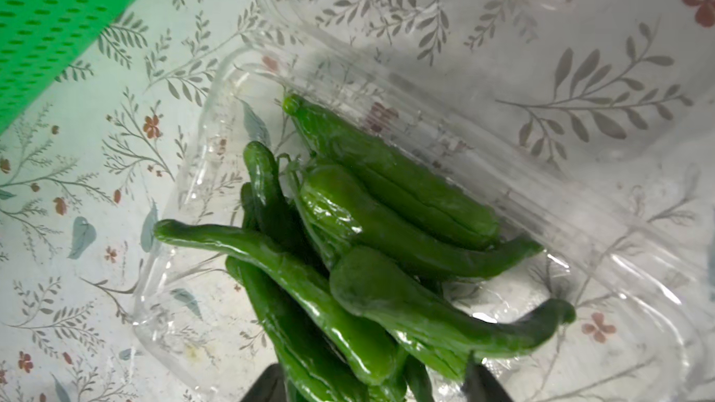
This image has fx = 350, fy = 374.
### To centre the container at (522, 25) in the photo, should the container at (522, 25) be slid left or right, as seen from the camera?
left

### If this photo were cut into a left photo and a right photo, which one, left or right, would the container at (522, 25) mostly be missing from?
left

